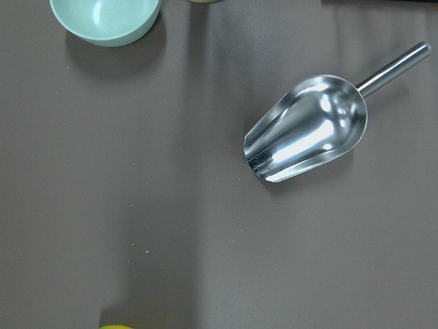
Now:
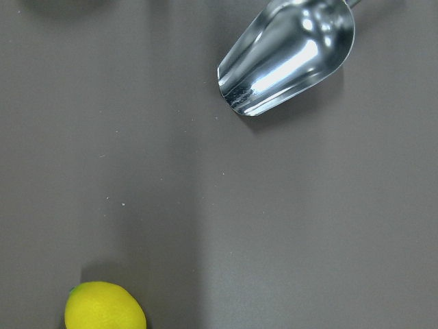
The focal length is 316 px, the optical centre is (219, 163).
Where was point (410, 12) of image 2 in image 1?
[414, 101]
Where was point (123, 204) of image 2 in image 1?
[147, 251]
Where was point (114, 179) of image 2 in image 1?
[140, 228]
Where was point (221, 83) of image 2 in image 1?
[246, 150]
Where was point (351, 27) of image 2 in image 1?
[364, 113]
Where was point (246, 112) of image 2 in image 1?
[265, 178]
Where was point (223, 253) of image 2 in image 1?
[236, 305]
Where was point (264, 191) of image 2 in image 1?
[278, 250]
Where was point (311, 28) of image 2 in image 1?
[329, 110]
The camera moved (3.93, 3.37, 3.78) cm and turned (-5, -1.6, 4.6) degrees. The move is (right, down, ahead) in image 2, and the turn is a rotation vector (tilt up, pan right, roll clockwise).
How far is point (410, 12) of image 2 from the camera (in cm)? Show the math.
Same point in image 1: (414, 101)
Lens distortion: small
With the camera's turn undone = (414, 101) rotated by (5, 1.6, -4.6) degrees = (424, 54)
Disparity in y = 54 − 12 = 42 px
Pixels from centre = 54 − 163 = -109 px
Depth = (focal length × move down − pixels from centre × move ahead) ÷ disparity = (316 × 3.37 − (-109) × 3.78) ÷ 42 = (1064.92 − (-412.02)) ÷ 42 = 1476.94 ÷ 42 = 35.2 cm
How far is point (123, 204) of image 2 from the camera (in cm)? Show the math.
Same point in image 1: (147, 251)
Lens distortion: small
With the camera's turn undone = (147, 251) rotated by (5, 1.6, -4.6) degrees = (164, 226)
Disparity in x = 164 − 123 = 41 px
Pixels from centre = 164 − 219 = -55 px
Depth = (focal length × move right − pixels from centre × move ahead) ÷ disparity = (316 × 3.93 − (-55) × 3.78) ÷ 41 = (1241.88 − (-207.9)) ÷ 41 = 1449.78 ÷ 41 = 35.4 cm
